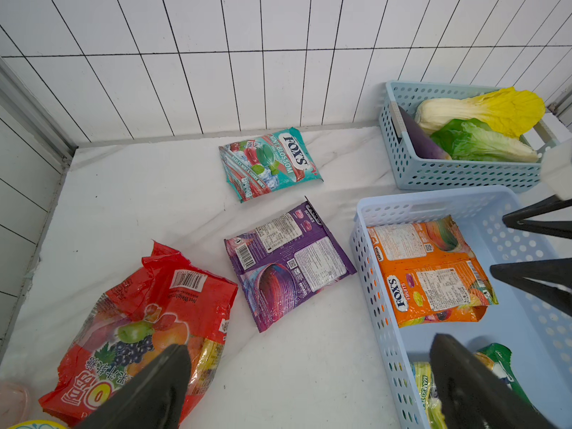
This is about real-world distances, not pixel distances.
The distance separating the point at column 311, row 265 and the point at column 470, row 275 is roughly 217 mm.
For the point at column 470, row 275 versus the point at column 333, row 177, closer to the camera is the point at column 470, row 275.
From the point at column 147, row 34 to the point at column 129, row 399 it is 448 mm.
